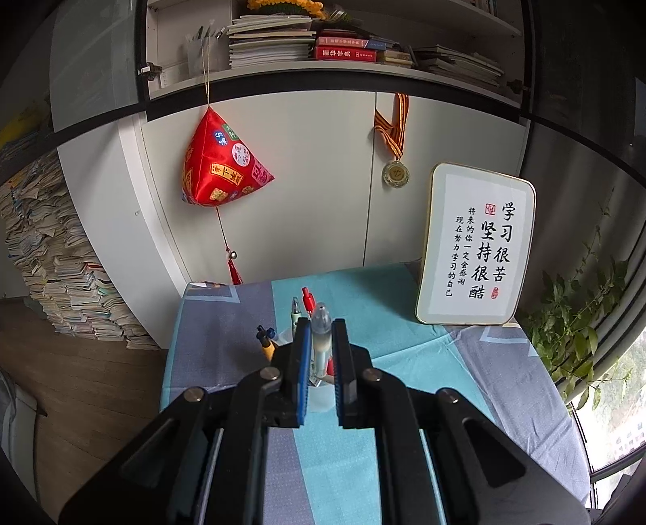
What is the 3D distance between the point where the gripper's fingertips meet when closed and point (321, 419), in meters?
0.197

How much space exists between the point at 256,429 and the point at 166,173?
59.1 centimetres

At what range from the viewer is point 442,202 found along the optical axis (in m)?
0.309

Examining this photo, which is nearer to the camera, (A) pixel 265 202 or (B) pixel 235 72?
(B) pixel 235 72

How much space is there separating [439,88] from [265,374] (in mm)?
662

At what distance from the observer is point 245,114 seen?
1.385 ft

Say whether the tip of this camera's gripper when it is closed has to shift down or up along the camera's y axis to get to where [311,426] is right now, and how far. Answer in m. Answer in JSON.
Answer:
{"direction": "down", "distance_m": 0.158}

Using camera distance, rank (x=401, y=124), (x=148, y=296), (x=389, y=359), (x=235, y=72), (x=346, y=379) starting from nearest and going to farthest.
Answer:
1. (x=346, y=379)
2. (x=389, y=359)
3. (x=235, y=72)
4. (x=401, y=124)
5. (x=148, y=296)

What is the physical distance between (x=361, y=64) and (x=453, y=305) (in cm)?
50.7

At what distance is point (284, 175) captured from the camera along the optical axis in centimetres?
52.7

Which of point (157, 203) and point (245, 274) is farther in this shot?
point (245, 274)

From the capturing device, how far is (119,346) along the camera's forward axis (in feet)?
2.724

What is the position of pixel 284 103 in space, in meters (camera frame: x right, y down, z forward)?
(-0.081, -0.325, 0.425)

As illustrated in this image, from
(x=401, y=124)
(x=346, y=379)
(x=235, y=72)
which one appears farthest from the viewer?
(x=401, y=124)

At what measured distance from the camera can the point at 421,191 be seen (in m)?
0.604

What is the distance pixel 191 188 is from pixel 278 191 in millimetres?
232

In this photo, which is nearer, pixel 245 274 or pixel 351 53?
pixel 351 53

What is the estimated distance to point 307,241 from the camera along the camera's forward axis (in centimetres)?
65.0

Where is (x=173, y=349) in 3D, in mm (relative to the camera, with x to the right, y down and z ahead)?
(-236, 134, 318)

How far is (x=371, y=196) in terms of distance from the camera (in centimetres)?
59.6

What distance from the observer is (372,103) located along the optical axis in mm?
446

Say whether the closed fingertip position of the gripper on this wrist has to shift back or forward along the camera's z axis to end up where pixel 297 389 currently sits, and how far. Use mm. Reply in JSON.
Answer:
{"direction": "back", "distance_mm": 56}

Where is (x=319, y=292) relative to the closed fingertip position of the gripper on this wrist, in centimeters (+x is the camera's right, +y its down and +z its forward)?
(-0.9, 1.4, 28.6)

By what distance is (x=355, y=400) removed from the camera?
2.80 inches

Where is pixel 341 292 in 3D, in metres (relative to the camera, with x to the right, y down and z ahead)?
(0.029, 0.048, 0.416)

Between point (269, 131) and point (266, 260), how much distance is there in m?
0.341

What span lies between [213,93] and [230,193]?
0.769 feet
